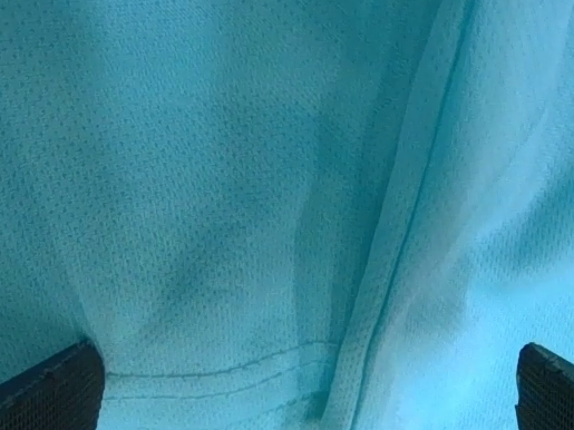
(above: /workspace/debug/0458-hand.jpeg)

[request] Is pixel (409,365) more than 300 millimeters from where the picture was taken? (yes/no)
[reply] no
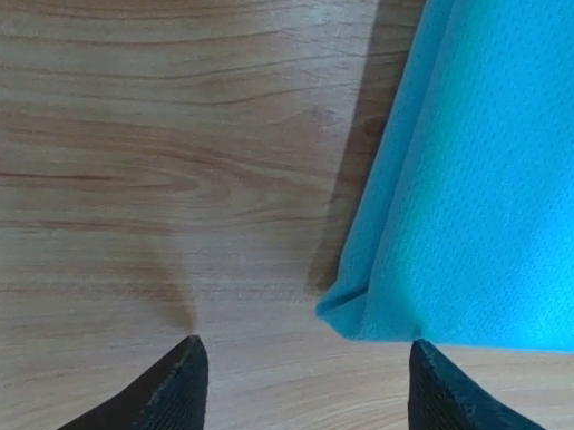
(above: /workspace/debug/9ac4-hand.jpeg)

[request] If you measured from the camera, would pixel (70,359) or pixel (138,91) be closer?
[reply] pixel (138,91)
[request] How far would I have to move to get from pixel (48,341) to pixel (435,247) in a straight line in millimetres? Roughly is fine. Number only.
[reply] 79
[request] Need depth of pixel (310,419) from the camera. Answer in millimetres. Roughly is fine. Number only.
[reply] 178
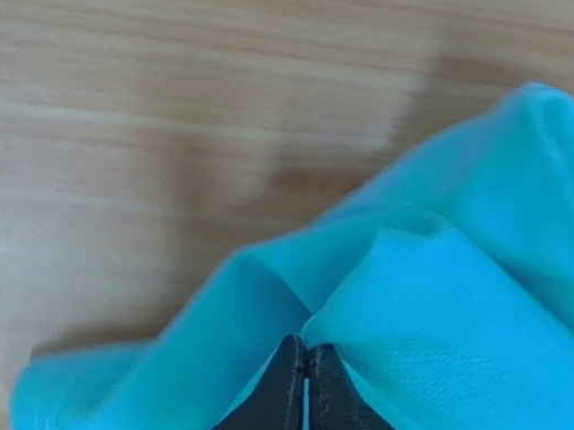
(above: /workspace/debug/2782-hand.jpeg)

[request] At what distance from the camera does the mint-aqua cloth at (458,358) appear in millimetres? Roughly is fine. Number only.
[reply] 147
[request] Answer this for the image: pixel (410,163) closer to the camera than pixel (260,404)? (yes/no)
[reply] no
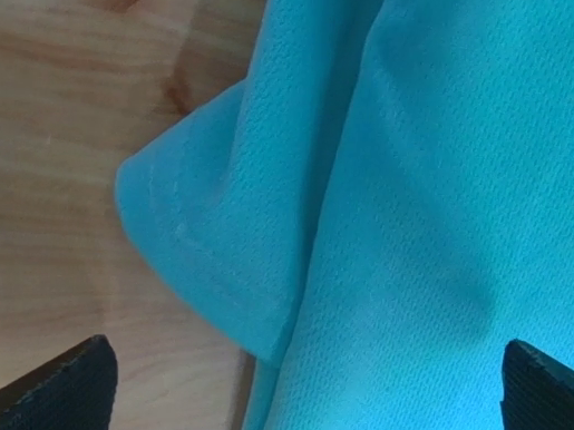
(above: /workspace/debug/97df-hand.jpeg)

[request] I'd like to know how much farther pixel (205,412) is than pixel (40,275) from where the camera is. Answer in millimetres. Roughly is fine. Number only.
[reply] 25
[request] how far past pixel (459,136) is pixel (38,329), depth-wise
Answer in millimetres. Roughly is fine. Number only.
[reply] 25
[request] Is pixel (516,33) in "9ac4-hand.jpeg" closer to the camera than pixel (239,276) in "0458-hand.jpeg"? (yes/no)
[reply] yes
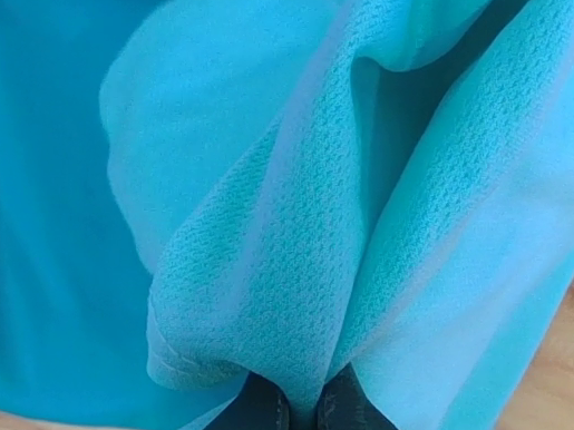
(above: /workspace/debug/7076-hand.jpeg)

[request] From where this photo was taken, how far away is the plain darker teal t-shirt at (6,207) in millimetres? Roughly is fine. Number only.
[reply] 308
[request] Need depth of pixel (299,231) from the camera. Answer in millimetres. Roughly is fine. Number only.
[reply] 107
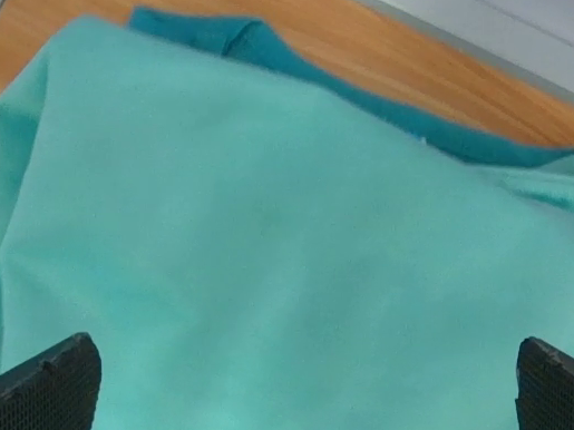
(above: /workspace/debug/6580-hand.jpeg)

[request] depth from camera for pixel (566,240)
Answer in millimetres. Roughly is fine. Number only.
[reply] 266
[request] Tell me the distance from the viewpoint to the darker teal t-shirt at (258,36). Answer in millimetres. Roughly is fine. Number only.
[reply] 316
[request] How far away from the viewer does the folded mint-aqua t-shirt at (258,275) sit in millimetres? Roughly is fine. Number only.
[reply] 257
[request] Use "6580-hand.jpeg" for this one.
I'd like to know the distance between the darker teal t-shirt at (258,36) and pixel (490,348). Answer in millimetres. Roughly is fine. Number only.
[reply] 162
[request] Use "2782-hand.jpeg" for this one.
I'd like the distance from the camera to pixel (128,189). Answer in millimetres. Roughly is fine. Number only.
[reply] 161
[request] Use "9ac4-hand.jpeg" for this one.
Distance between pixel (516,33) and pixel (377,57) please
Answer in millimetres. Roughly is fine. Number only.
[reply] 24
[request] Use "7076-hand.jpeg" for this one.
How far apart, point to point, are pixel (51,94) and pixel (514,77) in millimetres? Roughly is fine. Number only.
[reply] 246
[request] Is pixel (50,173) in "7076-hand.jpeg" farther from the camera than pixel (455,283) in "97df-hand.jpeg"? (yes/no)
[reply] yes
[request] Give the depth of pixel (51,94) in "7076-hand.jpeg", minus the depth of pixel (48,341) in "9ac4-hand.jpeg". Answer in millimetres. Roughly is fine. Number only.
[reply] 170
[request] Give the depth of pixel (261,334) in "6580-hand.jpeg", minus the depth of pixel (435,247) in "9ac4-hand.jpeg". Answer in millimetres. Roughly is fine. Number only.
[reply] 115
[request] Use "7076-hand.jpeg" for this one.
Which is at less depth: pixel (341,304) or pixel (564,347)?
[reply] pixel (341,304)
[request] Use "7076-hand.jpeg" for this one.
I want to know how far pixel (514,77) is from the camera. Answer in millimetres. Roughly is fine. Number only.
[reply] 113
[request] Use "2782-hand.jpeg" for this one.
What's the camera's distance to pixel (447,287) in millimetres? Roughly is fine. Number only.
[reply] 144
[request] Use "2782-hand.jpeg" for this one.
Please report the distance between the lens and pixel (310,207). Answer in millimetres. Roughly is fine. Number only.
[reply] 168
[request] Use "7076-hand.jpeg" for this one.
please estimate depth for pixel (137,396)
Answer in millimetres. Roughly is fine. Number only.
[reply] 297
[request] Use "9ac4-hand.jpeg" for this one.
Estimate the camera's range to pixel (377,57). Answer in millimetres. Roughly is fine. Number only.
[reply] 132
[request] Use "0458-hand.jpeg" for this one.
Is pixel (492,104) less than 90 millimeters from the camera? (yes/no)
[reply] no
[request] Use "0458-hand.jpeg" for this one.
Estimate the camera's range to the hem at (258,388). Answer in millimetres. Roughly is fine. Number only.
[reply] 164
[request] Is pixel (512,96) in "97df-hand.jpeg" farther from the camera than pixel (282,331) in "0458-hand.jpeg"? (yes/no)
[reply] no
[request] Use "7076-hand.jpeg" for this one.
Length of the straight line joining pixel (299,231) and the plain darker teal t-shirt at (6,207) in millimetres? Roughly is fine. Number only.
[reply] 234
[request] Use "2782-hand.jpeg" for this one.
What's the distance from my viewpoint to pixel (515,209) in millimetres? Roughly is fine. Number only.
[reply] 158
